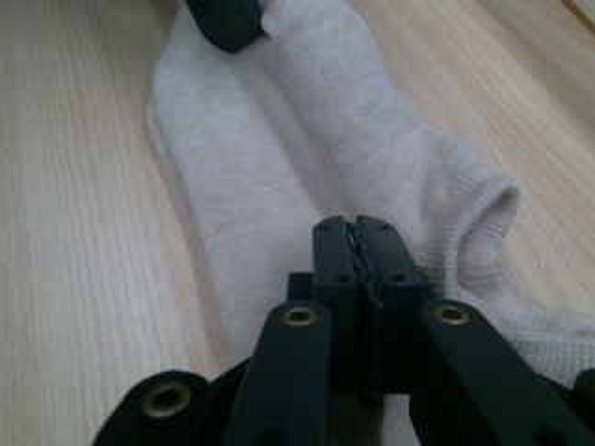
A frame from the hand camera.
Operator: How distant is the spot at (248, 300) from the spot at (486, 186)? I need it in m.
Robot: about 0.065 m
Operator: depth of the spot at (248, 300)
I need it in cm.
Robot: about 9.7 cm
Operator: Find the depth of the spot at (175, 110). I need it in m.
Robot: about 0.130 m
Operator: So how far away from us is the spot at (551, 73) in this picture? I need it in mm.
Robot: about 160 mm
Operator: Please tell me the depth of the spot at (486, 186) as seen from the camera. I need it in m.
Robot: about 0.099 m
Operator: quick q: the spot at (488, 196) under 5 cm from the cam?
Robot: no
